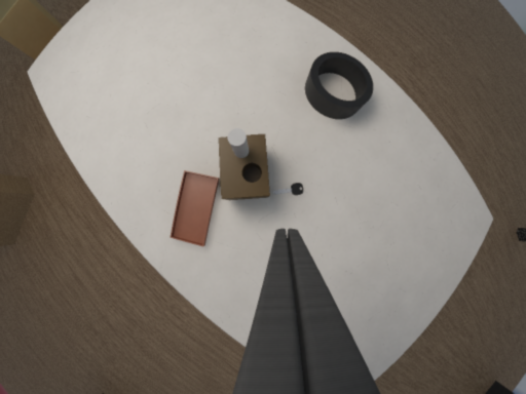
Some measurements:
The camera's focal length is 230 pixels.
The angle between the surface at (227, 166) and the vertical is 90°.
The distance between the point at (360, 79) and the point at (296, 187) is 20.2 centimetres.
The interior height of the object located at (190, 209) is 1.0 centimetres.
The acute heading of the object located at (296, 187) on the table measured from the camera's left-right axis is 8°.
